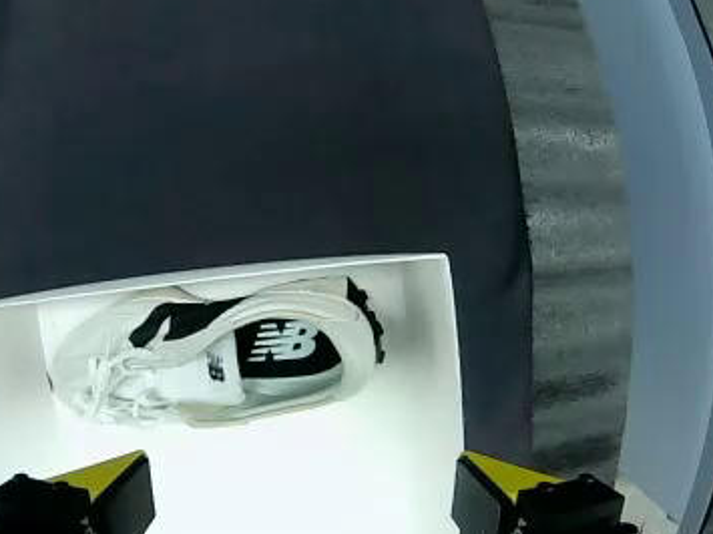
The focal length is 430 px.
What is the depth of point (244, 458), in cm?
37.6
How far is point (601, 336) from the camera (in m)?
0.340
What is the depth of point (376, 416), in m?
0.361
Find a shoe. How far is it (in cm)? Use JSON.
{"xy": [169, 354], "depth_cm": 29.2}
